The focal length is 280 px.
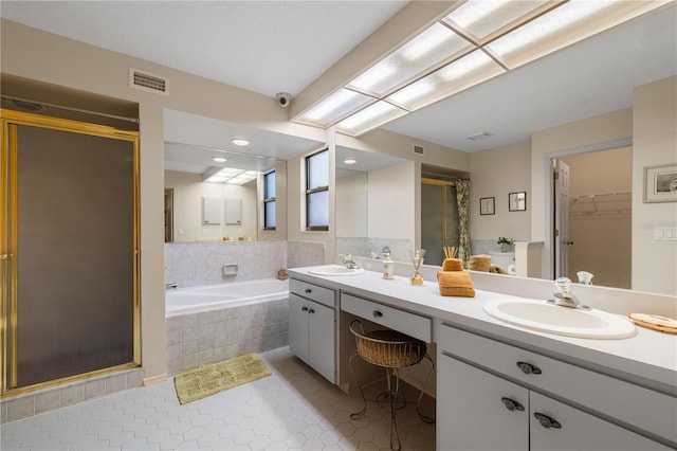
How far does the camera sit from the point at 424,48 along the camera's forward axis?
67.8 inches

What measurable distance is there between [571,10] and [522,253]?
46.6 inches

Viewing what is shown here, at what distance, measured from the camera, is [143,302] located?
215 centimetres

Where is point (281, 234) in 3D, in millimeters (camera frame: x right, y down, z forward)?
(-754, 120, 3725)

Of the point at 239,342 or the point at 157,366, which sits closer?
the point at 157,366

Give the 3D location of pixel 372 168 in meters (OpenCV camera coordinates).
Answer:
(0.31, -0.51, 2.50)

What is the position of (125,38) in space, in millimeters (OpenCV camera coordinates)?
(-1452, -1272, 1904)

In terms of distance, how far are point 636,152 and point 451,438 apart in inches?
57.2

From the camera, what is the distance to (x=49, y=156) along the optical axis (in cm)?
197

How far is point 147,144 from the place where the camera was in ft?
7.09

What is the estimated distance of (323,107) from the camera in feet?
8.34

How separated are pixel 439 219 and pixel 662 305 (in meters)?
1.09

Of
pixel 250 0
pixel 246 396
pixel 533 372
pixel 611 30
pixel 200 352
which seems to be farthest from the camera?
pixel 200 352

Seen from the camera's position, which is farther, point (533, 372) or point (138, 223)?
point (138, 223)

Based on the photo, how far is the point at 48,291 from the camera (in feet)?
6.42

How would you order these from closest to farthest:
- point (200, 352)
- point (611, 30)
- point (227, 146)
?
1. point (611, 30)
2. point (200, 352)
3. point (227, 146)

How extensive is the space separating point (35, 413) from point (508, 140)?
3425mm

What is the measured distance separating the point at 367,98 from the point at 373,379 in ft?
7.35

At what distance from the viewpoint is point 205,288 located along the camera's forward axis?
317cm

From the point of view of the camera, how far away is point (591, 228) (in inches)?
50.8

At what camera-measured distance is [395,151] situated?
2268 mm

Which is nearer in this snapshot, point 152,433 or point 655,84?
point 655,84

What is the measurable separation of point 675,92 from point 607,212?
492 millimetres
